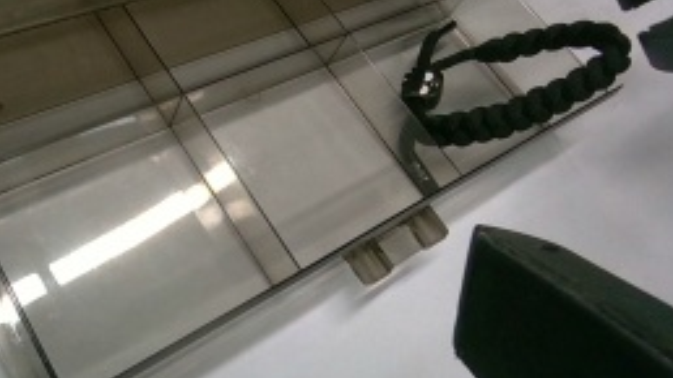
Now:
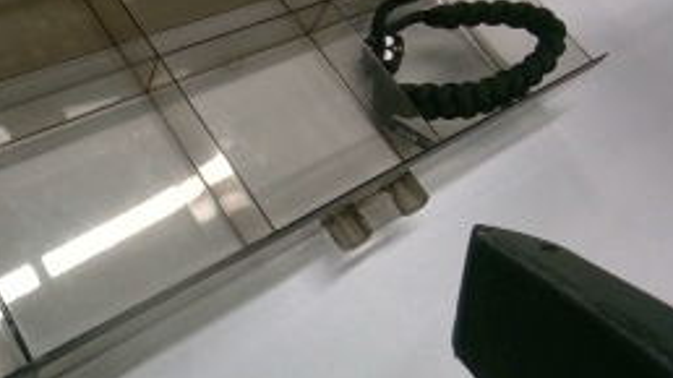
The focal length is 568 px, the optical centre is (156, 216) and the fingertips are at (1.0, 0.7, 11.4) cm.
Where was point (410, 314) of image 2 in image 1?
[429, 344]
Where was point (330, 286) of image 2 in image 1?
[352, 318]
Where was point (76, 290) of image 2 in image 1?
[107, 327]
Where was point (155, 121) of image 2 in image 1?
[178, 154]
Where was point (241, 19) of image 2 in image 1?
[261, 52]
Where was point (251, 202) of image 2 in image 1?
[273, 234]
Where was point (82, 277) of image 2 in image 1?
[111, 313]
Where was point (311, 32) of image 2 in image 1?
[329, 63]
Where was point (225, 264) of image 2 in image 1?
[253, 303]
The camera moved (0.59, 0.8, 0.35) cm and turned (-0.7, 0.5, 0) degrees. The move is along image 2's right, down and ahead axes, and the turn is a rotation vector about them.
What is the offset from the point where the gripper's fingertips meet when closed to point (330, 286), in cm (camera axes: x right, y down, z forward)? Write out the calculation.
In image 1: (352, 318)
Lens distortion: small
With the camera's turn undone = (352, 318) rotated by (0.7, -0.5, 0) degrees = (346, 311)
Disparity in y = 311 - 286 = 25 px
Pixels from centre = 311 - 216 = 95 px
Depth = (focal length * move down - pixels from centre * move ahead) / disparity = (568 * 0.8 - 95 * 0.35) / 25 = (454.4 - 33.25) / 25 = 421.15 / 25 = 16.8 cm
Right of the camera = (x - centre x) * depth / focal length = (330 - 156) * 16.8 / 568 = 5.1 cm
Down from the camera = (y - centre y) * depth / focal length = (286 - 216) * 16.8 / 568 = 2.1 cm
Offset = (right, down, depth) - fingertips = (5.1, 2.1, 16.8) - (1.0, 0.7, 11.4) = (4.1, 1.4, 5.4) cm
Between the fingers? no
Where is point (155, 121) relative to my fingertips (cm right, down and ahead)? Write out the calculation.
In image 1: (178, 154)
Lens distortion: small
With the camera's turn undone = (178, 154) rotated by (0.7, -0.5, 0) degrees = (173, 147)
Disparity in y = 147 - 121 = 26 px
Pixels from centre = 147 - 216 = -69 px
Depth = (focal length * move down - pixels from centre * move ahead) / disparity = (568 * 0.8 - (-69) * 0.35) / 26 = (454.4 - (-24.15)) / 26 = 478.55 / 26 = 18.4 cm
Right of the camera = (x - centre x) * depth / focal length = (155 - 156) * 18.4 / 568 = 0.0 cm
Down from the camera = (y - centre y) * depth / focal length = (121 - 216) * 18.4 / 568 = -3.1 cm
Offset = (right, down, depth) - fingertips = (0.0, -3.1, 18.4) - (1.0, 0.7, 11.4) = (-1.0, -3.8, 7.0) cm
Between the fingers? no
